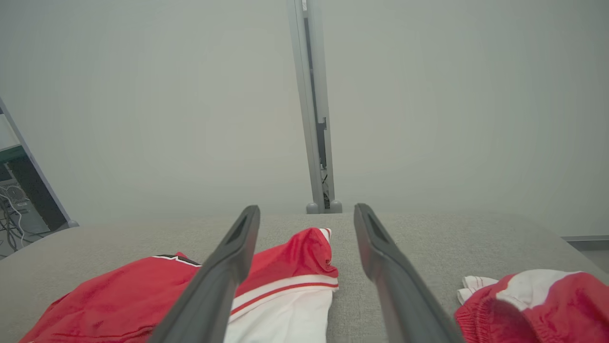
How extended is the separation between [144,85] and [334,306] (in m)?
0.78

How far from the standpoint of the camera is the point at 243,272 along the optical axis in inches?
3.25

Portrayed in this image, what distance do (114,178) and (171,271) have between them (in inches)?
28.36

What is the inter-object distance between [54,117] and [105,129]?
0.18 metres

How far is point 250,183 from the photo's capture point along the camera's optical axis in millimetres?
750

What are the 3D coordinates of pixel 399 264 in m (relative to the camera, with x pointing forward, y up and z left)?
(0.076, -0.031, -0.032)

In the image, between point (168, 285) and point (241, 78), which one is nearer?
point (168, 285)

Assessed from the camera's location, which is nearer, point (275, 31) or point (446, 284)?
point (446, 284)

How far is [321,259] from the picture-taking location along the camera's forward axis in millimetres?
242

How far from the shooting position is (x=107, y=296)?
253mm

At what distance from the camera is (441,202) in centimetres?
70.2

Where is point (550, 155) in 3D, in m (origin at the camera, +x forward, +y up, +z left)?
(0.616, 0.044, -0.670)

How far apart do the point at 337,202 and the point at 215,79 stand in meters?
0.51

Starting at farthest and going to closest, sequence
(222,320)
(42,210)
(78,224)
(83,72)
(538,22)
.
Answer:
(42,210)
(78,224)
(83,72)
(538,22)
(222,320)

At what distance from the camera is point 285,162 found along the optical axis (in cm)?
71.9

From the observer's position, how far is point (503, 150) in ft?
2.08

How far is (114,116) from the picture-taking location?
28.32 inches

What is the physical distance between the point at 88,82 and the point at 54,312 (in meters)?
0.72

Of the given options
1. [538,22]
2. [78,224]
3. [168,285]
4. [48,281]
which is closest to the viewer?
[168,285]

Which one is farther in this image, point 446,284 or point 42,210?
point 42,210

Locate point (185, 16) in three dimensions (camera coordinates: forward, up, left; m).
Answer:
(0.621, 0.400, 0.308)

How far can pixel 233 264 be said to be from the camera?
0.258ft

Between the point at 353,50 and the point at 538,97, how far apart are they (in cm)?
48.2
